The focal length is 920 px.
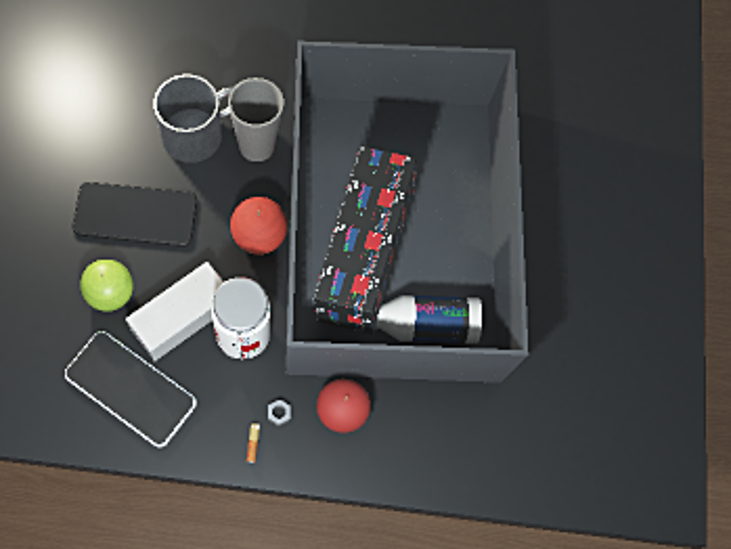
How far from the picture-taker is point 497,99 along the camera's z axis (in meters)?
1.198

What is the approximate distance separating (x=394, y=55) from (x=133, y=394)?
1.688 ft

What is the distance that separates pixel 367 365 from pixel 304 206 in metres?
0.238

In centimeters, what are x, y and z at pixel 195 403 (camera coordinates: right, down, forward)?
(-19.9, 15.1, 106.5)

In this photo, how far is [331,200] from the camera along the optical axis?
117.9cm

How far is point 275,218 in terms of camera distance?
1101 mm

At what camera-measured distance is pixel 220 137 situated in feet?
3.910

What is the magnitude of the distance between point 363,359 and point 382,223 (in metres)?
0.154

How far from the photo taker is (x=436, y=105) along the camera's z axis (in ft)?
4.075

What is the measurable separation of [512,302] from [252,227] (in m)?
0.314

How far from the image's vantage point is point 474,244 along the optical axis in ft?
3.860

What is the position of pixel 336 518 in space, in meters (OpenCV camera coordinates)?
(-0.061, 0.514, 1.917)

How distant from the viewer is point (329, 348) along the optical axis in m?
0.992

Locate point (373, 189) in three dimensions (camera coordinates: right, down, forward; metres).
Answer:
(0.009, -0.096, 1.058)

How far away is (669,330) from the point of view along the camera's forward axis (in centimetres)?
116.4

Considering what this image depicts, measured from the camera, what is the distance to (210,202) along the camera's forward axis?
116.5 cm
